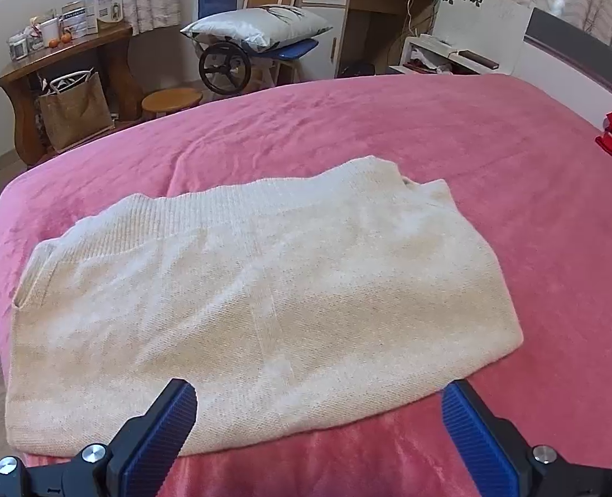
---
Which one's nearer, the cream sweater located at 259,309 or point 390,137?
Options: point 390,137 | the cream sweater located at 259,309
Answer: the cream sweater located at 259,309
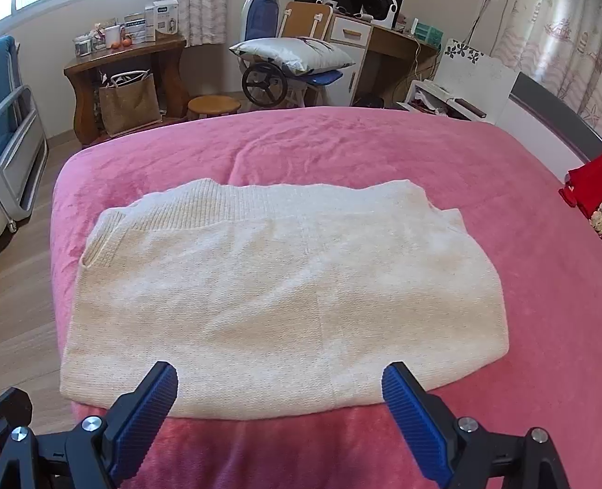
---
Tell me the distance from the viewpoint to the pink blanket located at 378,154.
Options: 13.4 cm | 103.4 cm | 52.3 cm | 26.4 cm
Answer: 52.3 cm
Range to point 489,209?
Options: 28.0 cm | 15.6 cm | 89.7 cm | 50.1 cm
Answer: 50.1 cm
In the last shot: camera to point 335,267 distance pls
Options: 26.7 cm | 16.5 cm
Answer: 26.7 cm
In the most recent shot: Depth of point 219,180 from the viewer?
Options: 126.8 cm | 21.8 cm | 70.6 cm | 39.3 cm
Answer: 39.3 cm
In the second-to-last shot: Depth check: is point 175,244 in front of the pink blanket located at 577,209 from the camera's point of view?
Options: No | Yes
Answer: Yes
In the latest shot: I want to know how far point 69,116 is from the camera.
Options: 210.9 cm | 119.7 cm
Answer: 119.7 cm
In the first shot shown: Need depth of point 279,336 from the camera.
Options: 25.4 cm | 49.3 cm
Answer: 25.4 cm
